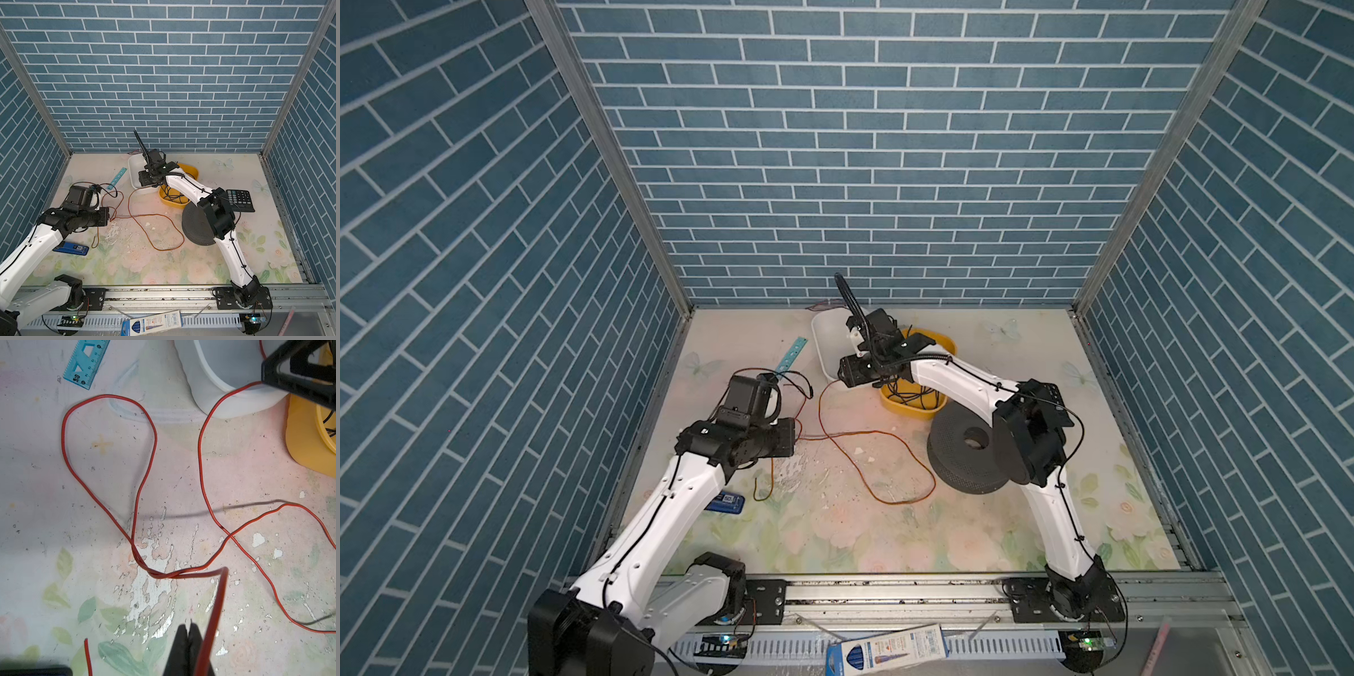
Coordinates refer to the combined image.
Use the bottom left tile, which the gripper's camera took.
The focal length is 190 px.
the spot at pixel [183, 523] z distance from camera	23.9 cm
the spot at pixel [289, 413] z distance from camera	25.7 cm
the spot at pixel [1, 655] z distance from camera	19.6 cm
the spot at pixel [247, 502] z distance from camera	25.5 cm
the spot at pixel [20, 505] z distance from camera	22.1 cm
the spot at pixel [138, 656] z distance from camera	20.9 cm
